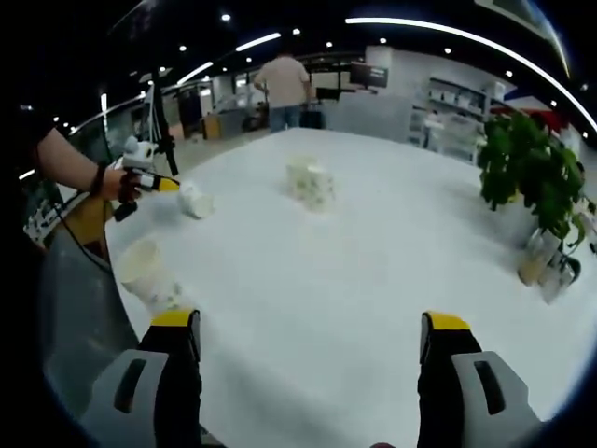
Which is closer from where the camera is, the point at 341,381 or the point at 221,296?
the point at 341,381

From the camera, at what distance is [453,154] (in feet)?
5.109

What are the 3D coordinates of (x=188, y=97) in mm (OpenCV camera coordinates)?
(-3794, -4130, 4427)

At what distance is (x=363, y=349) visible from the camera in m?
0.183

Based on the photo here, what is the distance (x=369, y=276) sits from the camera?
0.265 meters

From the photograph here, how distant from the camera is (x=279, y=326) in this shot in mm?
212

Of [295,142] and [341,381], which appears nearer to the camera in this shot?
[341,381]

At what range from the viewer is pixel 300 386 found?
0.153 metres

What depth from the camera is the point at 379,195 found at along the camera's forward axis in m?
0.445

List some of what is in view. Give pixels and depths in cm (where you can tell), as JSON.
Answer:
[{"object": "person", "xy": [284, 89], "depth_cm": 181.0}, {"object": "potted green plant", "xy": [532, 177]}]

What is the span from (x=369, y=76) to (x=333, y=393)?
324.8 centimetres

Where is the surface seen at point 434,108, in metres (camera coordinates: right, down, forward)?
(2.946, -2.768, 3.301)

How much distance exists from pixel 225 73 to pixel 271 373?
280.83 inches

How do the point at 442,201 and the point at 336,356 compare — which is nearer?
the point at 336,356

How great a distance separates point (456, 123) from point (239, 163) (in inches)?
81.30

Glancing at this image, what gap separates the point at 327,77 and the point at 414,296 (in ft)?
20.940

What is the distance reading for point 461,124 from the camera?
4.394ft

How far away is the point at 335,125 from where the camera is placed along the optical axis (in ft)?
3.555
